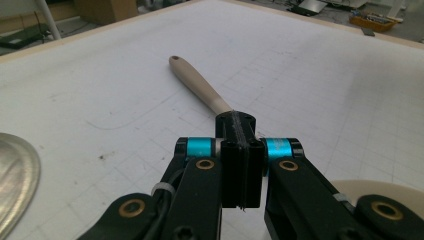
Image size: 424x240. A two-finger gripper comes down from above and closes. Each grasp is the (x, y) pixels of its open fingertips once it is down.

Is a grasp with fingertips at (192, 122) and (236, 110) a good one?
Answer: No

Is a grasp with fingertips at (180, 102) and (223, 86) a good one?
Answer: Yes

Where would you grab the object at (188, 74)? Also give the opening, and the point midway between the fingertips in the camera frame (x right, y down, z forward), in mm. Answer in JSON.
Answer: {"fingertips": [[179, 90], [209, 80]], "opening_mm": 42, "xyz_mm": [-21, -42, 266]}

